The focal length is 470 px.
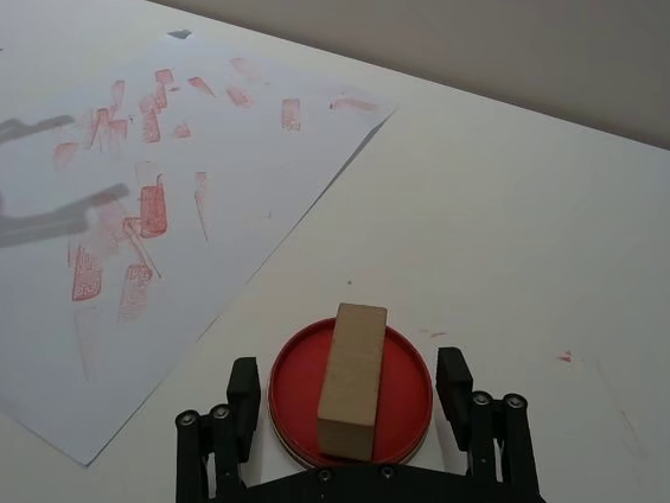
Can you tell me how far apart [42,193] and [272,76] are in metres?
0.18

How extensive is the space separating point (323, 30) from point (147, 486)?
14.41 inches

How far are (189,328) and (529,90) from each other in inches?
12.49

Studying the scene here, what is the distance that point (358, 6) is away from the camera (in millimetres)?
377

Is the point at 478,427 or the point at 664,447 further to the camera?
the point at 664,447

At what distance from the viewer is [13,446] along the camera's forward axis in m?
0.17

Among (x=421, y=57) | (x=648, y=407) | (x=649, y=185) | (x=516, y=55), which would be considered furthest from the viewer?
(x=421, y=57)

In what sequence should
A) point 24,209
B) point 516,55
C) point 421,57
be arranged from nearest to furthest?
point 24,209, point 516,55, point 421,57

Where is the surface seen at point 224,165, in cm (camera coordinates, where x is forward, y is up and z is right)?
(28.5, 5.3, -6.7)

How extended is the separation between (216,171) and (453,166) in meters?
0.15

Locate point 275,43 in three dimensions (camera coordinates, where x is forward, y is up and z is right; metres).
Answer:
(0.398, 0.179, -0.051)

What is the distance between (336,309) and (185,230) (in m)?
0.09

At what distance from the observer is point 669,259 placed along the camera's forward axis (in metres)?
0.26

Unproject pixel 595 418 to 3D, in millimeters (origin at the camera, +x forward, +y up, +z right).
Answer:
(190, -69, 108)

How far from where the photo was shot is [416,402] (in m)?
0.18

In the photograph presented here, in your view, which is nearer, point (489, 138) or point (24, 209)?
point (24, 209)

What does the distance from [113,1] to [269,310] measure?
0.38 m

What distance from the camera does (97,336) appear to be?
203 millimetres

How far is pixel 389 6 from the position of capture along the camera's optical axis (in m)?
0.37

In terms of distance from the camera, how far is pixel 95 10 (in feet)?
1.35

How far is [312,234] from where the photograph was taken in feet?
0.83

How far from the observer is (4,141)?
28.4cm

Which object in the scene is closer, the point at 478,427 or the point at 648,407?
the point at 478,427
